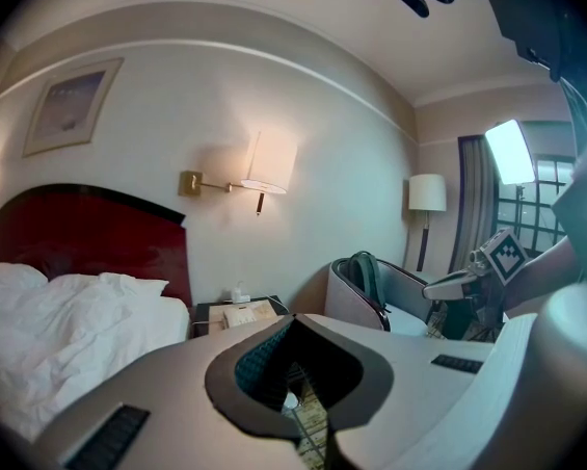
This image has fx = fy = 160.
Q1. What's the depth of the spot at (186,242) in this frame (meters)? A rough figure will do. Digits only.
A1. 0.76

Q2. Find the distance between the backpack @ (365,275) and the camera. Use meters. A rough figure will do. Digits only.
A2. 1.02

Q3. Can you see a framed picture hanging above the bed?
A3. Yes, a framed picture hangs on the wall above the bed.

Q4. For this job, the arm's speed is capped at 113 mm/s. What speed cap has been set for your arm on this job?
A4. 113 mm/s

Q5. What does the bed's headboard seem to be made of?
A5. It seems to be made of polished, reddish wood.

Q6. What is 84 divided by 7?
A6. 12

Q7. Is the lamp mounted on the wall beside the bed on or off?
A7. Switched on

